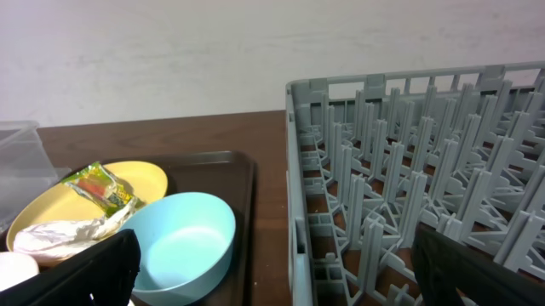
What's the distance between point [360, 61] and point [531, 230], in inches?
I get 17.0 in.
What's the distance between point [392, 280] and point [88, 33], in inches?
I get 25.6 in.
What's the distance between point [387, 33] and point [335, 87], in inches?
I get 5.9 in.
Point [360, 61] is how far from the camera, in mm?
It's about 551 mm away.
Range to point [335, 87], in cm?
50.8 cm.
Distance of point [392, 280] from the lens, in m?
It's roughly 0.246 m from the lens.
